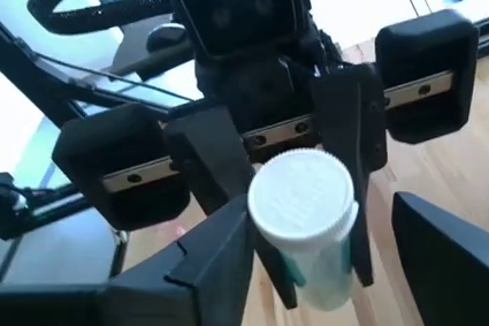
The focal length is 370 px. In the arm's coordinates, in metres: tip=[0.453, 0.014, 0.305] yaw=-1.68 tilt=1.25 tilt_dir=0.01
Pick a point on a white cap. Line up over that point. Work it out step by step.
White cap: at (302, 204)
Where the gripper would land: (330, 206)
Offset right in the picture ≈ -0.003 m
Offset up in the picture ≈ -0.012 m
Picture right, in the arm's axes = (cos(yaw), sin(yaw)) = (cos(-1.68), sin(-1.68)) = (-0.109, -0.994)
Picture up, in the arm's axes = (-sin(yaw), cos(yaw)) = (0.994, -0.109)
Move = offset right × picture right + offset up × picture up = -0.003 × (-0.109, -0.994) + (-0.012) × (0.994, -0.109) = (-0.012, 0.004) m
New position = tip + move = (0.453, 0.014) + (-0.012, 0.004) = (0.441, 0.018) m
Length of the move = √((-0.012)² + 0.004²) = 0.013 m
Lined up to begin with (within 0.02 m)? 0.013 < 0.02, so yes
